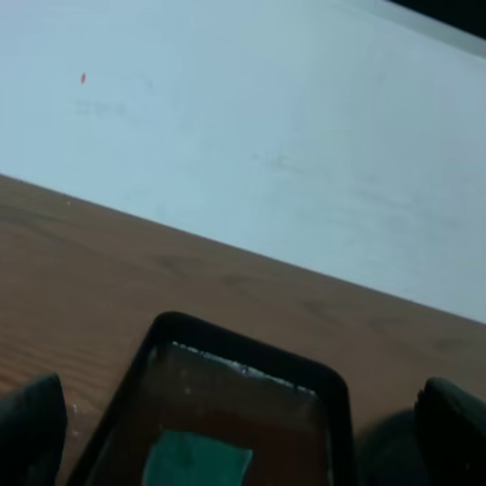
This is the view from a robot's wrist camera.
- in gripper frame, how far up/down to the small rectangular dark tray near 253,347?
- down 0.194 metres
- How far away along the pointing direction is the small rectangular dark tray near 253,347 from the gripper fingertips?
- 0.252 metres
